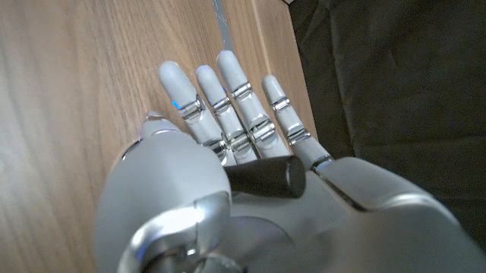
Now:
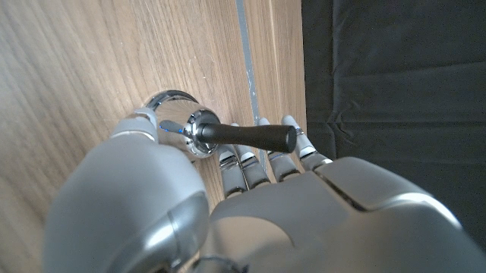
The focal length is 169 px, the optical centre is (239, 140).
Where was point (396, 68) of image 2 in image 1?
[428, 138]
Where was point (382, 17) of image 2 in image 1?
[394, 89]
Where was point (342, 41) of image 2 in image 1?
[355, 112]
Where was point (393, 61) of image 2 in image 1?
[422, 130]
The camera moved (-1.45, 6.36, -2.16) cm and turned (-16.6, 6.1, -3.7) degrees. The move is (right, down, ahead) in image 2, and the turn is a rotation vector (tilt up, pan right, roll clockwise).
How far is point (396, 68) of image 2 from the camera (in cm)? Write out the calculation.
Same point in image 1: (428, 138)
Lens distortion: small, but non-square pixels can throw off triangulation
Depth ≈ 35.9 cm
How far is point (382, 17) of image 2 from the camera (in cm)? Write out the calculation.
Same point in image 1: (394, 89)
Lens distortion: small, but non-square pixels can throw off triangulation
Depth ≈ 34.6 cm
